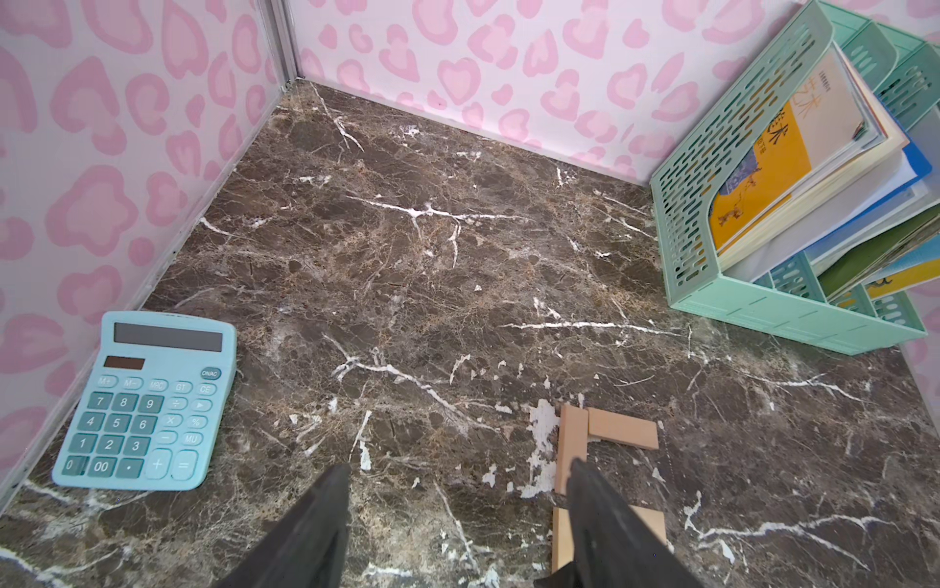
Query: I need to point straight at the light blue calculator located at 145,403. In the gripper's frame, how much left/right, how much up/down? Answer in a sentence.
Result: It's 28.6 cm to the left and 13.1 cm down in the gripper's frame.
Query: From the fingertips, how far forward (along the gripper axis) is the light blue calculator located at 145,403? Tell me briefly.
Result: 16.3 cm in the pointing direction.
